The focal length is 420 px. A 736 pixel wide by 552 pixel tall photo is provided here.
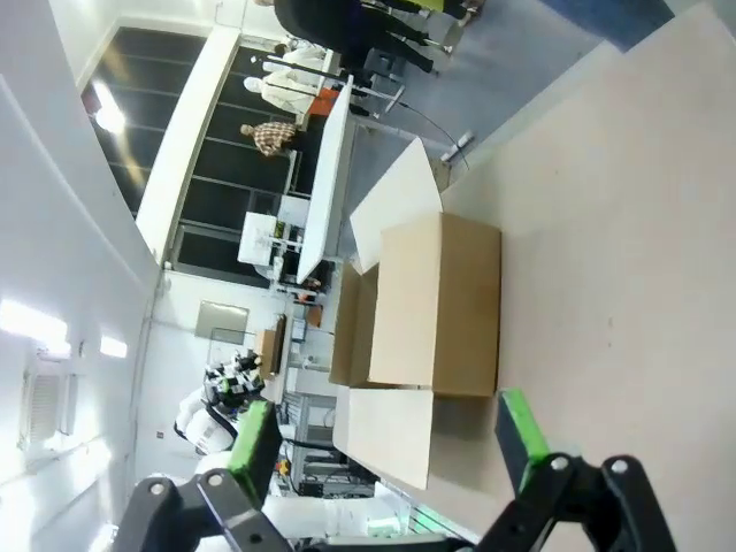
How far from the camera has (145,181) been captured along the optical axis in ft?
16.017

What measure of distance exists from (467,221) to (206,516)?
53.6 cm

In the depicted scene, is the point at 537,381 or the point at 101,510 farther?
the point at 101,510

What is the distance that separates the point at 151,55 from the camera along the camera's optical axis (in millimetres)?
4971

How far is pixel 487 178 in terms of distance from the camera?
0.660 metres

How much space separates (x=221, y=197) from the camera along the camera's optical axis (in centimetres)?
547.5

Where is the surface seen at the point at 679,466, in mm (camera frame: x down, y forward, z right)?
(155, 261, 266)

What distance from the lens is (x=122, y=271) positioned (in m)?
3.866

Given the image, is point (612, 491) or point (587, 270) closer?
point (612, 491)

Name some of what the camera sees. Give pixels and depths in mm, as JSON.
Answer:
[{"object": "box", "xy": [431, 304], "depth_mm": 535}]

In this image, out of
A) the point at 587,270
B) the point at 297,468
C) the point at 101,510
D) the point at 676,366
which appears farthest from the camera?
the point at 101,510

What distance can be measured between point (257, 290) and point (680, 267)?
550.9cm

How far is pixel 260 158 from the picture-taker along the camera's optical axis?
5.673 m

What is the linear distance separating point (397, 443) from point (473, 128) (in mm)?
2282

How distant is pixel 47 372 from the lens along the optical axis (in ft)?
7.785

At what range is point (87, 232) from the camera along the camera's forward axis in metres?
2.874

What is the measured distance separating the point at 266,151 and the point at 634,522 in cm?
565.1

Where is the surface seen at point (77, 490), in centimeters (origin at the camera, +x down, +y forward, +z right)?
(187.8, 280.1, -266.3)
